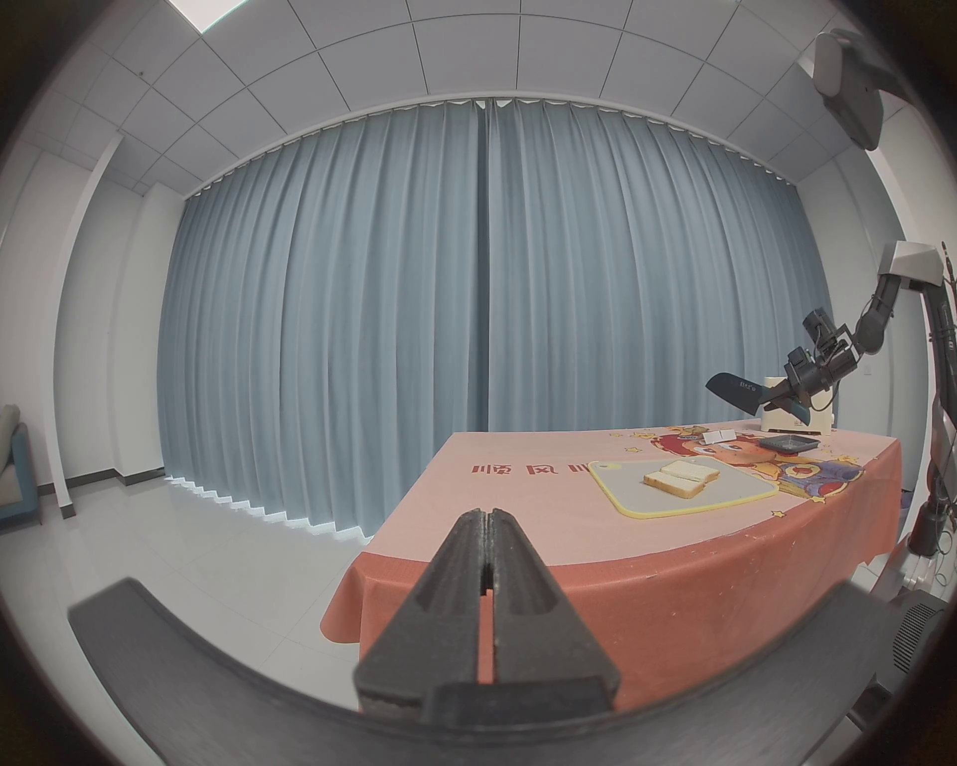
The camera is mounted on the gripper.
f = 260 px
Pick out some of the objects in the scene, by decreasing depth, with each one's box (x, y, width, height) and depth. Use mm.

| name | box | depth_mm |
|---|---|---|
| blue curtain | [158, 102, 327, 433] | 1288 |
| bread slice | [659, 461, 61, 22] | 314 |
| bread slice | [643, 471, 62, 28] | 264 |

